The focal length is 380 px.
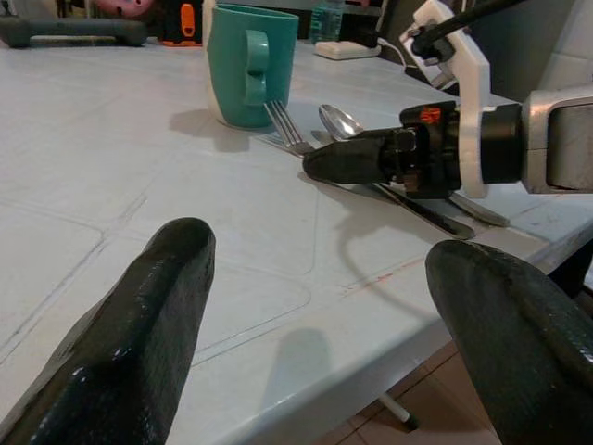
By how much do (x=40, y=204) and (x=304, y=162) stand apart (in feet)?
0.554

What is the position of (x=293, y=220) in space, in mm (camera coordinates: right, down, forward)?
(-4, -1, 222)

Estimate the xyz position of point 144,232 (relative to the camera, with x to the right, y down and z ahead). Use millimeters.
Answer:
(-81, 5, 194)

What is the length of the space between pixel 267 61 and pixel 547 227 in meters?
0.233

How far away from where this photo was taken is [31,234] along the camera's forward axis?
7.19 inches

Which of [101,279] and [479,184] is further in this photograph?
[479,184]

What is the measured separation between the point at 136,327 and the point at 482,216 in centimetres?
24.5

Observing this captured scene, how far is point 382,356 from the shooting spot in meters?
0.158

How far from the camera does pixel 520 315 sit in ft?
0.221

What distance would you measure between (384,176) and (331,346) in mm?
140

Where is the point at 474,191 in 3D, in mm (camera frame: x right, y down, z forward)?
(105, -18, 226)

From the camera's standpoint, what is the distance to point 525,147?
0.207 m

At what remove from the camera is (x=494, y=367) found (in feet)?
0.245

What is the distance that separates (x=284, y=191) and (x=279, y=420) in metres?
0.151

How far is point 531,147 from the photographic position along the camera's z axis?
20.3 cm

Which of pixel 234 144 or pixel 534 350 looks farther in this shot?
pixel 234 144

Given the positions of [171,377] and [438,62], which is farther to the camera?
[438,62]

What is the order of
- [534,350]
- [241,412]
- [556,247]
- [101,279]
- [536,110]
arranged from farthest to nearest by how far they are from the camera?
[556,247] > [536,110] > [101,279] > [241,412] > [534,350]

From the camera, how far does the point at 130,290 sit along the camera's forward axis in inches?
2.57

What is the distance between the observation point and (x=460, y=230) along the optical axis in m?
0.238

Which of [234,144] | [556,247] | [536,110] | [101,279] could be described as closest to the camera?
[101,279]

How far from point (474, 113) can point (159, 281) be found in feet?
0.670

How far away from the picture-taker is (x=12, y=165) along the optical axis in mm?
238
